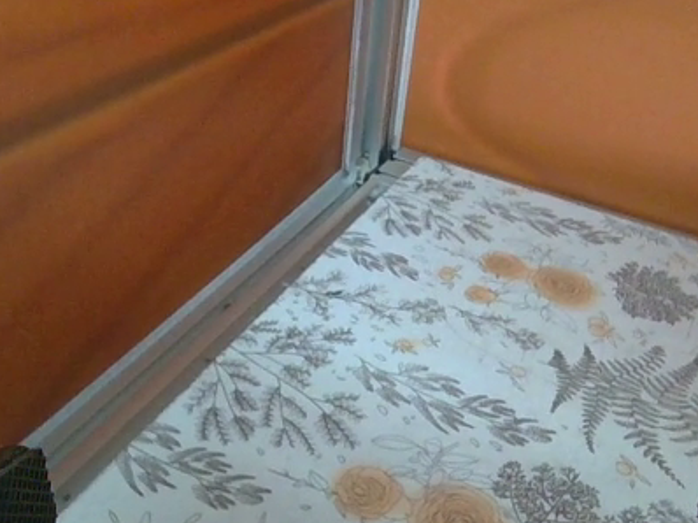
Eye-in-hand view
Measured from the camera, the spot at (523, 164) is 578 millimetres away.
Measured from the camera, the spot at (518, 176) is 585 millimetres away.
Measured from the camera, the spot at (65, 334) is 359 millimetres away.
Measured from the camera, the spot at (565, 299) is 427 millimetres away.
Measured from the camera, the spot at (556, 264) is 459 millimetres away.
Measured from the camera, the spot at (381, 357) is 375 millimetres away.
